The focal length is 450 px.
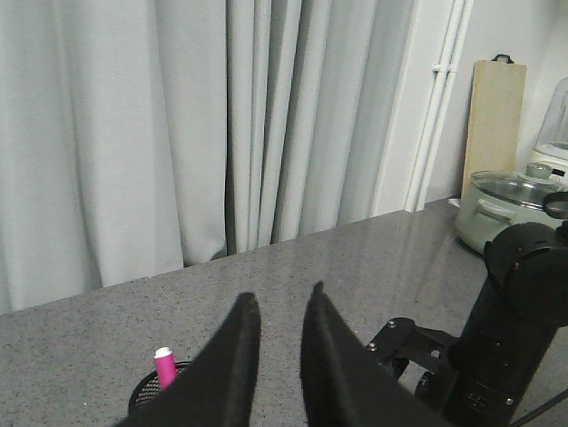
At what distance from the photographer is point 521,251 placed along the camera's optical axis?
30.8 centimetres

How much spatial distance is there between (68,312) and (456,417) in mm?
481

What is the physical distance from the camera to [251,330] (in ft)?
0.30

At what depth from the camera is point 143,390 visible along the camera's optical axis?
36.8cm

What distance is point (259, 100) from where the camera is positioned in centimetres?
71.3

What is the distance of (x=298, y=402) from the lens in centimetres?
50.2

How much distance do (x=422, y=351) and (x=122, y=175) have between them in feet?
1.45

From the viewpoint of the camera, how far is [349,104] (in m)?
0.85

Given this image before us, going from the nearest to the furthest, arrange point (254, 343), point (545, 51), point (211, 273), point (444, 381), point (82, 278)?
point (254, 343)
point (444, 381)
point (82, 278)
point (211, 273)
point (545, 51)

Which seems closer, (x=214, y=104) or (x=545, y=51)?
(x=214, y=104)

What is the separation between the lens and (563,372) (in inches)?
23.86

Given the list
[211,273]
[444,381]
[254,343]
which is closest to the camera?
[254,343]

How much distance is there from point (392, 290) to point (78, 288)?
479 millimetres

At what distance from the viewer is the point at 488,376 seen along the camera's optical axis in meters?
0.32

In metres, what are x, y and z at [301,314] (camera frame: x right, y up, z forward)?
(0.026, -0.146, 0.651)

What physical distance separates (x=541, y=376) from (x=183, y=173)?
1.901 feet

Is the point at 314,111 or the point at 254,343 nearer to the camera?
the point at 254,343

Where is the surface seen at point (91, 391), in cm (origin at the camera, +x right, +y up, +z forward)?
(-20.2, -18.6, 48.2)

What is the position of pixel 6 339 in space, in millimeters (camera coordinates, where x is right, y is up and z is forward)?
(-325, -147, 535)

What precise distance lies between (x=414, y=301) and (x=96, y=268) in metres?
0.49

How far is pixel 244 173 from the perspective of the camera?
75.3 centimetres

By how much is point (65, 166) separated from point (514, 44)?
1.08 meters

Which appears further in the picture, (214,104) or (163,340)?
(214,104)
